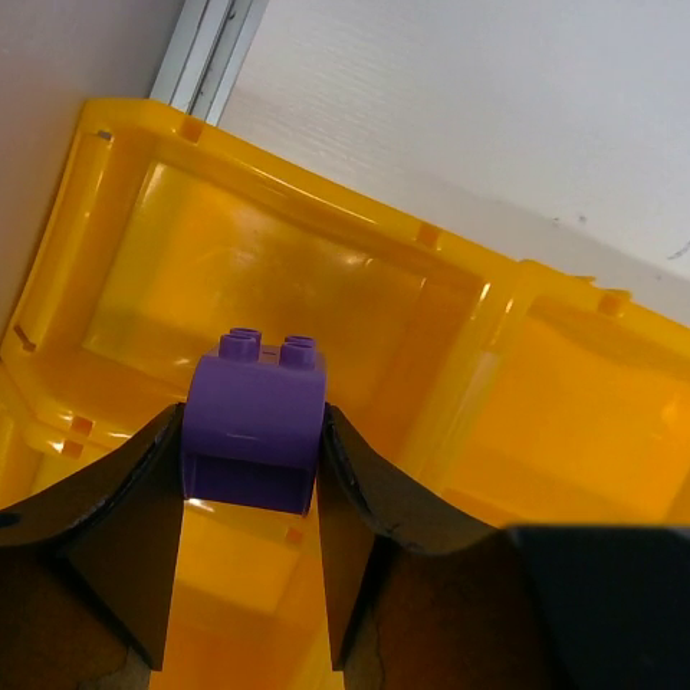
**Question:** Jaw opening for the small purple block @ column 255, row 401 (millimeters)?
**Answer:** 31 mm.

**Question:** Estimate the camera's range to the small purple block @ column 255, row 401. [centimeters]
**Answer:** 13.2 cm.

